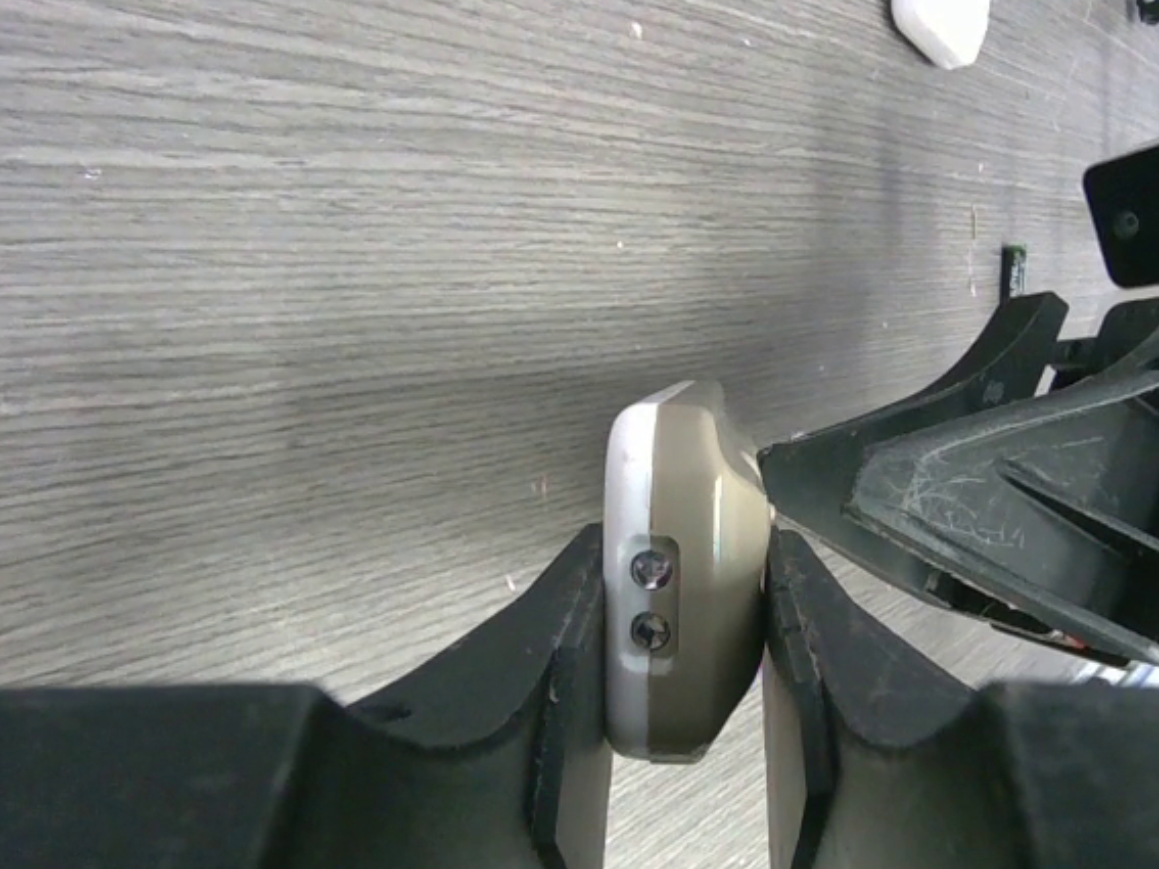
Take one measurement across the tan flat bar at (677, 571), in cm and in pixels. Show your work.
Actual size ~ 2.1 cm
Edges: (604, 571), (763, 571)
Size in the image = 763 - 604 = 159 px
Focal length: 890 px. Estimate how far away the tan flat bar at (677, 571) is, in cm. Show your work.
Distance = focal length * actual size / size in the image = 890 * 2.1 / 159 = 11.8 cm
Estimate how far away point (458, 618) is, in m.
0.192
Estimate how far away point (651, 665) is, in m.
0.112
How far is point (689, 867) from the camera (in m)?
0.264
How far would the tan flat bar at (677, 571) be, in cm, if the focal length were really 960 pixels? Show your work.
Distance = focal length * actual size / size in the image = 960 * 2.1 / 159 = 12.7 cm
